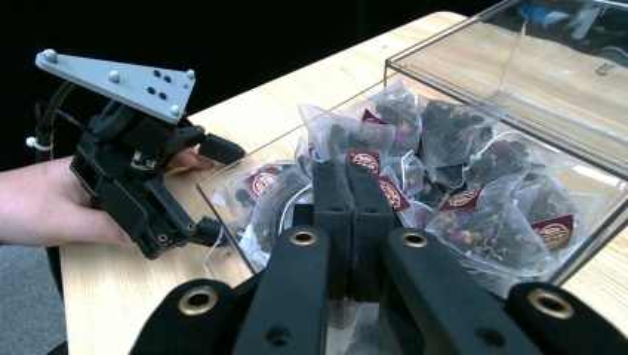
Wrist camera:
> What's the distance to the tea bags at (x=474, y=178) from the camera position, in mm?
177 mm
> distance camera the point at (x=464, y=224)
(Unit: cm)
14.2 cm
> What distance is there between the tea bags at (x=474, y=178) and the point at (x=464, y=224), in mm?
46 mm
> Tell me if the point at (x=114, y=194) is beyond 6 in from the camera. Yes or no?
Yes
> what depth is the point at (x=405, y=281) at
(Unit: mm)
64 mm
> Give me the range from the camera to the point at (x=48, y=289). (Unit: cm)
96.4 cm
